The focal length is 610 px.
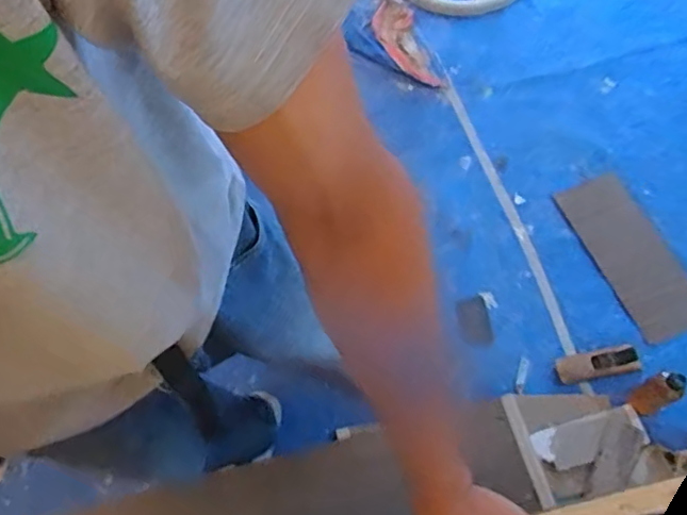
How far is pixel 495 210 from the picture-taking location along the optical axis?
1.504 metres

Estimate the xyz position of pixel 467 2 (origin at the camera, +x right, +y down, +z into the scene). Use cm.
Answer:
(34.7, -72.1, 175.1)

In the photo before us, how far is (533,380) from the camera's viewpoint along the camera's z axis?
1303mm

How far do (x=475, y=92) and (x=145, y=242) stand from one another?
4.956ft

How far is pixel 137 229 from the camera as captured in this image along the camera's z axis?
0.854 ft

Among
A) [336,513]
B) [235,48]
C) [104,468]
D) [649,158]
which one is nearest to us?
[235,48]

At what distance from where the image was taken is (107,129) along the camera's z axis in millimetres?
205

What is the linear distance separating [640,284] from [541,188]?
1.019 feet

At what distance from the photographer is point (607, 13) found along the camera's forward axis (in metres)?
1.815

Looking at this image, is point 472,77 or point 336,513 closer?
point 336,513

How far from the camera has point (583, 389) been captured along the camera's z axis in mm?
1302

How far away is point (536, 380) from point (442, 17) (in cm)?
108.2

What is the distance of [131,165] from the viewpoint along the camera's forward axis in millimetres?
226

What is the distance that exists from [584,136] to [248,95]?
61.53 inches

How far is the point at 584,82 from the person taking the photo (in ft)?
5.553

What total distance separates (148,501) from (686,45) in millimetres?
1801

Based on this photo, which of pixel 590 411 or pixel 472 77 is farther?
pixel 472 77

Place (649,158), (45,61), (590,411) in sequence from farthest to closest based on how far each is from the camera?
1. (649,158)
2. (590,411)
3. (45,61)

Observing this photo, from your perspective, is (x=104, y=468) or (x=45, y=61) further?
(x=104, y=468)

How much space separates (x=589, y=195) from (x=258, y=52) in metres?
1.426

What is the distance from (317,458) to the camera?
861 millimetres

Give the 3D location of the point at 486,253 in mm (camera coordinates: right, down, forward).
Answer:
(333, -9, 1458)

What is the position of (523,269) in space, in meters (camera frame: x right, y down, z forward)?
(0.412, 0.028, 1.434)
